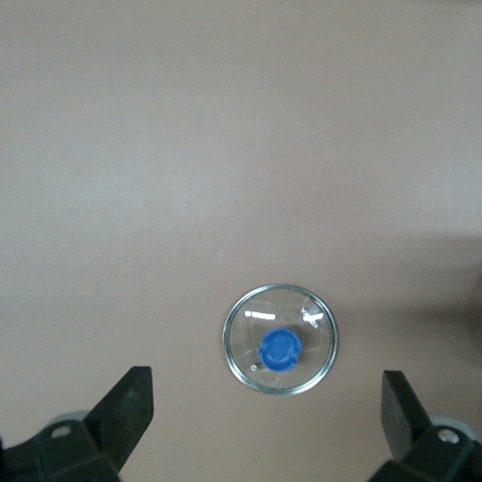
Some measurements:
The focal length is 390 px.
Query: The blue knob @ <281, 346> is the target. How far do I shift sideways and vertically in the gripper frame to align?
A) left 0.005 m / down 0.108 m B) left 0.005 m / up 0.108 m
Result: A) left 0.005 m / down 0.108 m
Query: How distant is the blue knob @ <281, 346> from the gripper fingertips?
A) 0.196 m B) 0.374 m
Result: B) 0.374 m
